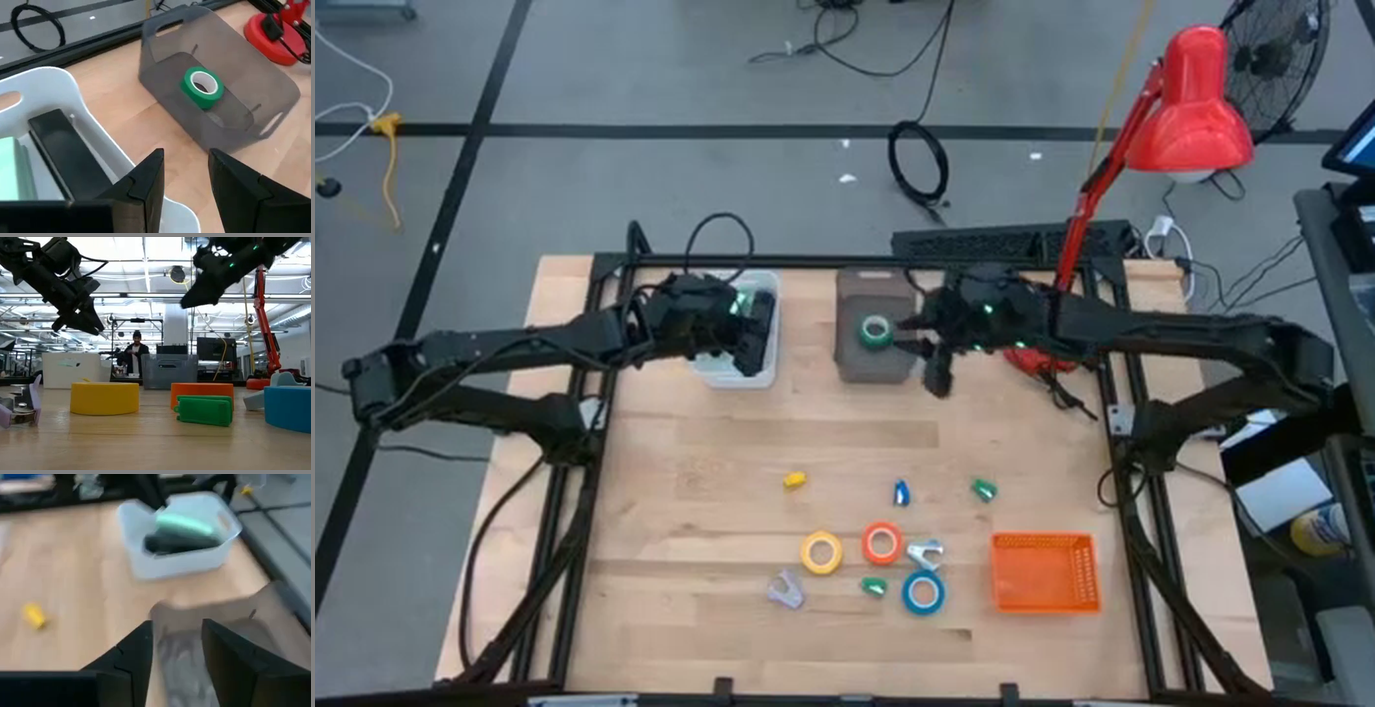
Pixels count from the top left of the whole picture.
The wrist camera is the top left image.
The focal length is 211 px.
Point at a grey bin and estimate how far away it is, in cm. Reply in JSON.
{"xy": [261, 71], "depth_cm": 30.8}
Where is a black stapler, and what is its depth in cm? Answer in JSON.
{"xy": [64, 151], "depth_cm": 17.9}
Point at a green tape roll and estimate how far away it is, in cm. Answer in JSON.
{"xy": [202, 87], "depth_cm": 32.3}
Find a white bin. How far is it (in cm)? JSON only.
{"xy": [54, 89], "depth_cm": 19.5}
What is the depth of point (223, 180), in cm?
8.5
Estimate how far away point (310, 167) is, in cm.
32.5
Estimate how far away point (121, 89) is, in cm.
29.5
